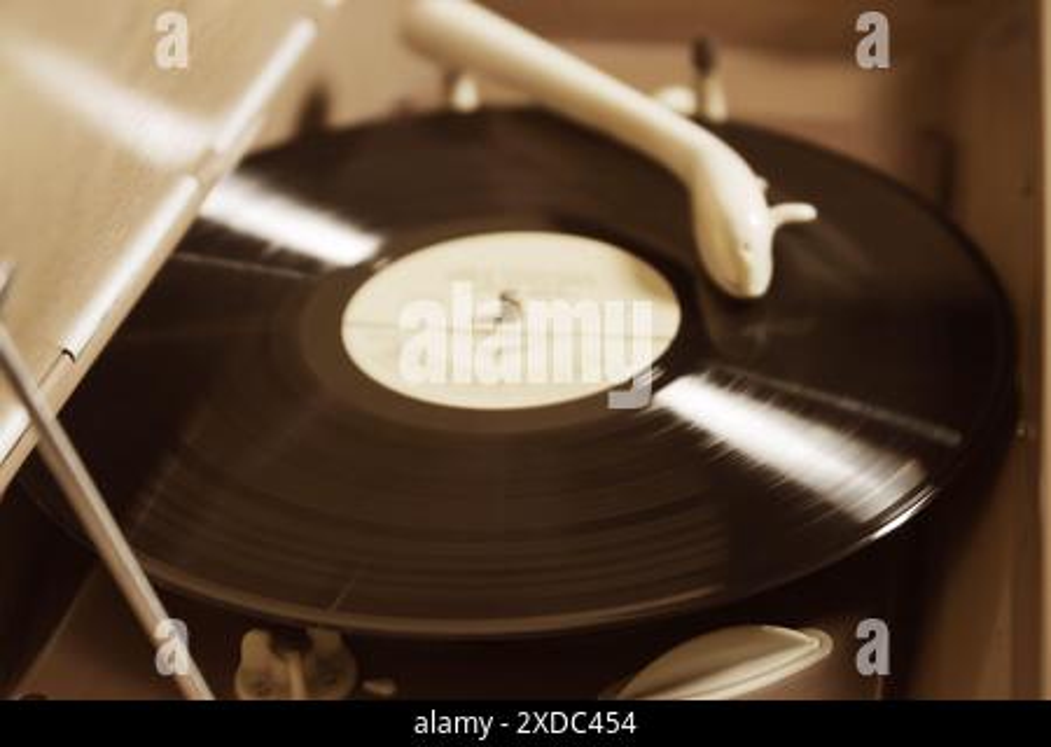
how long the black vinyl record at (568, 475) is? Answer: Approximately 10.5 inches.
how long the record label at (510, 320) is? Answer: Approximately 4.1 inches.
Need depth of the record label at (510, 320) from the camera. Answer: Roughly 24.0 inches.
